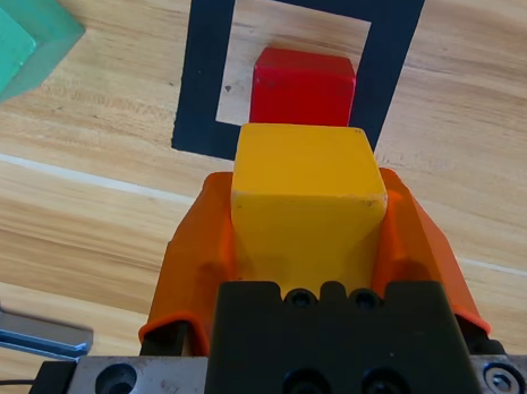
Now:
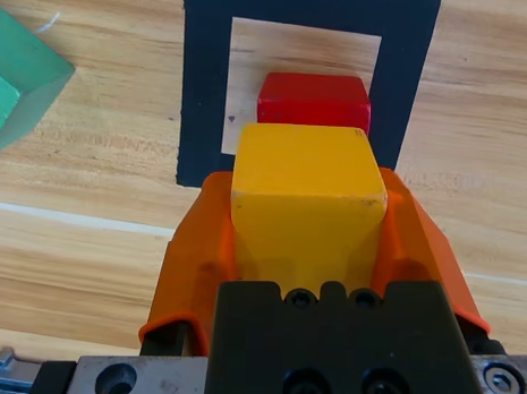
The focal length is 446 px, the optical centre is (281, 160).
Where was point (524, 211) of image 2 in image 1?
[490, 196]
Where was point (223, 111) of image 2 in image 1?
[221, 81]
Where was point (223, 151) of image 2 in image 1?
[218, 119]
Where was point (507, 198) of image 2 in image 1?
[476, 183]
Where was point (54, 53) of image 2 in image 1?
[68, 14]
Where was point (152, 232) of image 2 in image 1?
[145, 193]
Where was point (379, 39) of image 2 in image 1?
[368, 24]
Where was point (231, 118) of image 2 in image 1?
[228, 88]
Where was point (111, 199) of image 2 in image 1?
[108, 158]
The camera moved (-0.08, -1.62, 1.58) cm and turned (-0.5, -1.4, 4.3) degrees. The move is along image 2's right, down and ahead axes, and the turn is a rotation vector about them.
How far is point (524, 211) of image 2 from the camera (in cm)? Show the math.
In image 1: (490, 196)
Lens distortion: small
Corrected for the turn = (490, 196) rotated by (0.5, 1.4, -4.3) degrees = (505, 176)
Shift in y = 176 - 211 = -35 px
Pixels from centre = 176 - 160 = 16 px
Depth = (focal length × move down - pixels from centre × move ahead) / shift = (446 × (-1.62) - 16 × 1.58) / (-35) = (-722.52 - 25.28) / (-35) = -747.8 / (-35) = 21.4 cm
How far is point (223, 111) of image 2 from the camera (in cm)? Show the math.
In image 1: (221, 81)
Lens distortion: small
Corrected for the turn = (221, 81) rotated by (0.5, 1.4, -4.3) degrees = (226, 82)
Shift in y = 82 - 111 = -29 px
Pixels from centre = 82 - 160 = -78 px
Depth = (focal length × move down - pixels from centre × move ahead) / shift = (446 × (-1.62) - (-78) × 1.58) / (-29) = (-722.52 - (-123.24)) / (-29) = -599.28 / (-29) = 20.7 cm
